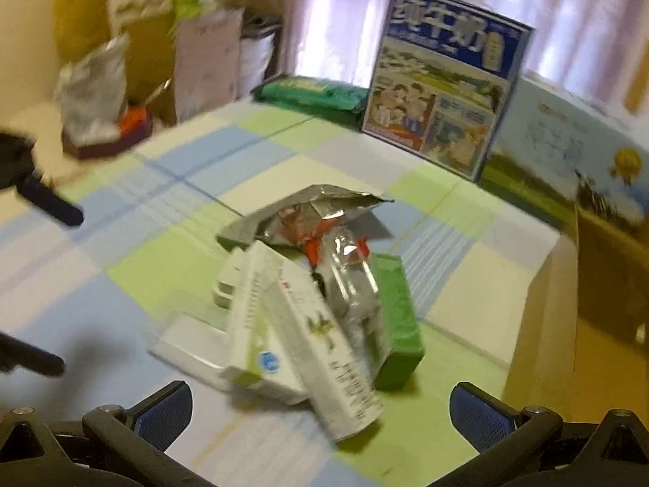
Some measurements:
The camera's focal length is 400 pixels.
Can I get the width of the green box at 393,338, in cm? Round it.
Approx. 4cm.
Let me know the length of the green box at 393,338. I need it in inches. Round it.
Approx. 5in.
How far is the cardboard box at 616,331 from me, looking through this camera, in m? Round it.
Approx. 0.39m.
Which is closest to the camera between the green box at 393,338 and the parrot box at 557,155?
The green box.
